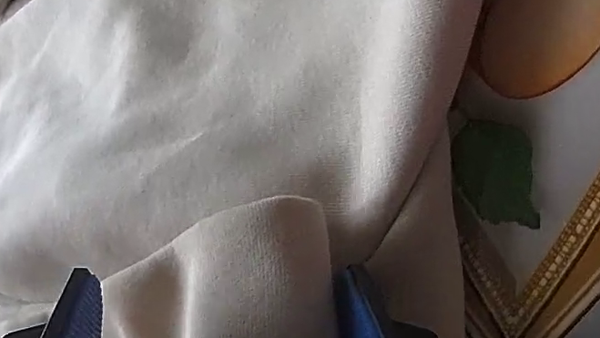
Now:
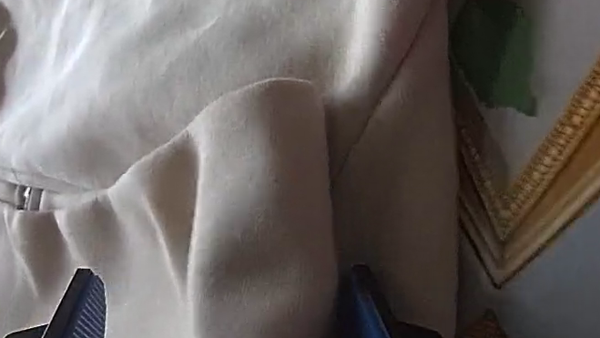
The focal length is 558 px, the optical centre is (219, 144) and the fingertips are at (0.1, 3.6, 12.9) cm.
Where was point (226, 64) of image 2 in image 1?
[216, 179]
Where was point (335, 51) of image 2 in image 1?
[340, 171]
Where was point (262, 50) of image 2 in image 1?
[259, 167]
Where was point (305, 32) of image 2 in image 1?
[306, 152]
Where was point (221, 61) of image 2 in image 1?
[211, 176]
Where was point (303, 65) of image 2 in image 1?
[305, 184]
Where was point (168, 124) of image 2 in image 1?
[142, 238]
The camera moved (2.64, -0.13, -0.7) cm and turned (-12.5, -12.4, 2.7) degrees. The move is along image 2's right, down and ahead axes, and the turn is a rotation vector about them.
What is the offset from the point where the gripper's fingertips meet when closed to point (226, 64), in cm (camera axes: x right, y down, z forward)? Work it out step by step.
Match in image 1: (216, 179)
Lens distortion: small
With the camera's turn undone = (216, 179) rotated by (12.5, 12.4, -2.7) degrees = (338, 53)
Shift in x = 338 - 226 = 112 px
Pixels from centre = 338 - 219 = 119 px
Depth = (focal length * move right - pixels from centre * move ahead) / shift = (558 * 2.64 - 119 * (-0.7)) / 112 = (1473.12 - (-83.3)) / 112 = 1556.42 / 112 = 13.9 cm
Right of the camera = (x - centre x) * depth / focal length = (226 - 219) * 13.9 / 558 = 0.2 cm
Down from the camera = (y - centre y) * depth / focal length = (64 - 144) * 13.9 / 558 = -2.0 cm
From the fingertips = (right, down, depth) - fingertips = (0.2, -2.0, 13.9) - (0.1, 3.6, 12.9) = (0.1, -5.6, 1.0) cm
Between the fingers? no
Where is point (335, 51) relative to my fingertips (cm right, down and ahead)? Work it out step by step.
Match in image 1: (340, 171)
Lens distortion: small
With the camera's turn undone = (340, 171) rotated by (12.5, 12.4, -2.7) degrees = (477, 36)
Shift in x = 477 - 335 = 142 px
Pixels from centre = 477 - 219 = 258 px
Depth = (focal length * move right - pixels from centre * move ahead) / shift = (558 * 2.64 - 258 * (-0.7)) / 142 = (1473.12 - (-180.6)) / 142 = 1653.72 / 142 = 11.6 cm
Right of the camera = (x - centre x) * depth / focal length = (335 - 219) * 11.6 / 558 = 2.4 cm
Down from the camera = (y - centre y) * depth / focal length = (51 - 144) * 11.6 / 558 = -1.9 cm
From the fingertips = (right, down, depth) - fingertips = (2.4, -1.9, 11.6) - (0.1, 3.6, 12.9) = (2.3, -5.5, -1.3) cm
Between the fingers? no
